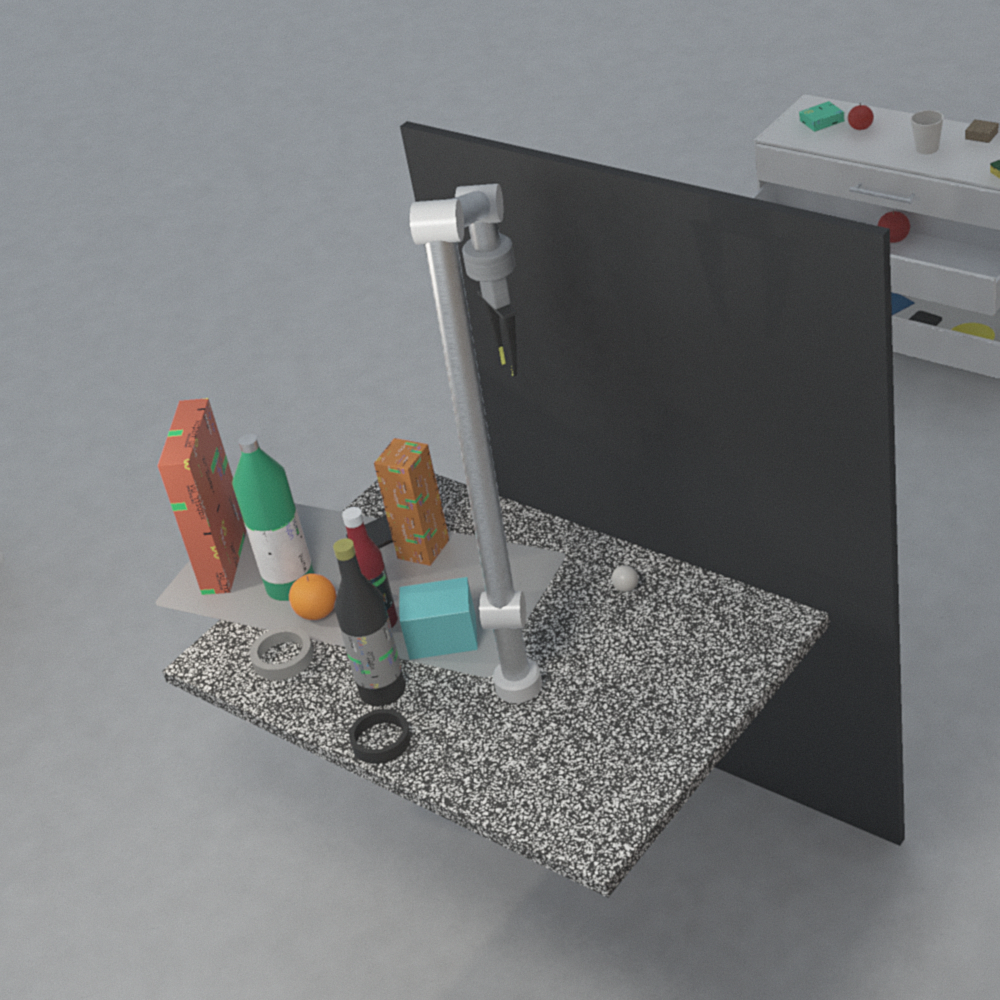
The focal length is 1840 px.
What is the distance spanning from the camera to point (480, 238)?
2715mm

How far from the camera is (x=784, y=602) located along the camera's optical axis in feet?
9.574

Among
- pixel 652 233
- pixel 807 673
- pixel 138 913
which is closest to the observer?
pixel 652 233

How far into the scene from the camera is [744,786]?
142.48 inches

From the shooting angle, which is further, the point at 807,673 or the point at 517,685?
the point at 807,673

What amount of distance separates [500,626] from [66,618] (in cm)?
190.1

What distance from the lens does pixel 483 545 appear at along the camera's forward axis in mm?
2675

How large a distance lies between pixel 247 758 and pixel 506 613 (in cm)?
133.6

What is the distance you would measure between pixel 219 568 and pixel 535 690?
625mm

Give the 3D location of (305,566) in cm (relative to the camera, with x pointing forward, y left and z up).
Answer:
(309.0, 32.7, -11.2)

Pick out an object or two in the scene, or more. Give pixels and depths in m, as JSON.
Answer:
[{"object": "bottle", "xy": [366, 632], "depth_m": 2.779}]

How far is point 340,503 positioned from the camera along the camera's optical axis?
452.7cm

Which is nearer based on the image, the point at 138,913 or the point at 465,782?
the point at 465,782

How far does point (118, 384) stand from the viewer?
200.86 inches

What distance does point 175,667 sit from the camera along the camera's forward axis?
3021 millimetres

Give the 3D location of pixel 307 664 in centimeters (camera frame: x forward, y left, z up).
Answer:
(297.1, 31.1, -26.6)

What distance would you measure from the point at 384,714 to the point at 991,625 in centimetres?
158.7

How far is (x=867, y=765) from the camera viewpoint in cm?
336.4
